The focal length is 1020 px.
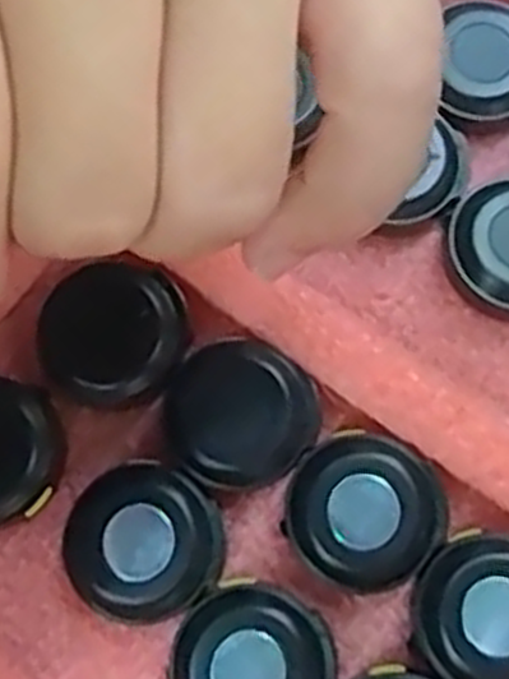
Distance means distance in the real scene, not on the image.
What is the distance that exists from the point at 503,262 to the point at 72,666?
0.12 meters

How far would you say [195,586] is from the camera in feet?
0.68

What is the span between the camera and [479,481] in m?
0.20

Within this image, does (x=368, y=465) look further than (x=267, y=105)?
Yes

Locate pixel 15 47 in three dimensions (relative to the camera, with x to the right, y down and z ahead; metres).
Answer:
(-0.028, -0.034, 0.116)

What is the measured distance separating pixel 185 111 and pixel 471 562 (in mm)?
115

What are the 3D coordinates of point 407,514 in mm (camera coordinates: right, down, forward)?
(29, 33, 202)

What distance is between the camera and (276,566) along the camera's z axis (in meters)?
0.21

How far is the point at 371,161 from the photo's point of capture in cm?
13.1

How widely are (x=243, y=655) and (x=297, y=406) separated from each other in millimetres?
47

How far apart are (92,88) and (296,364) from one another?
4.00 inches

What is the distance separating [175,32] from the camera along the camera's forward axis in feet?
0.40

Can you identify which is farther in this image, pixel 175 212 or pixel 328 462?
pixel 328 462

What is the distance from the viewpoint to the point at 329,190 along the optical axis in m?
0.14

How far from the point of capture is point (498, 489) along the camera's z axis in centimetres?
20.4

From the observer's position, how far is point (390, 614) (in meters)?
0.21

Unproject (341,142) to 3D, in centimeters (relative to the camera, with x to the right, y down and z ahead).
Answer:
(1.1, -2.6, 13.2)

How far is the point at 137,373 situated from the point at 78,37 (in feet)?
0.35

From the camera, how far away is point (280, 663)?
0.20 m

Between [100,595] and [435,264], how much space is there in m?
0.10

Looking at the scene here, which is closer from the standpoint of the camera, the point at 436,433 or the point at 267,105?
the point at 267,105
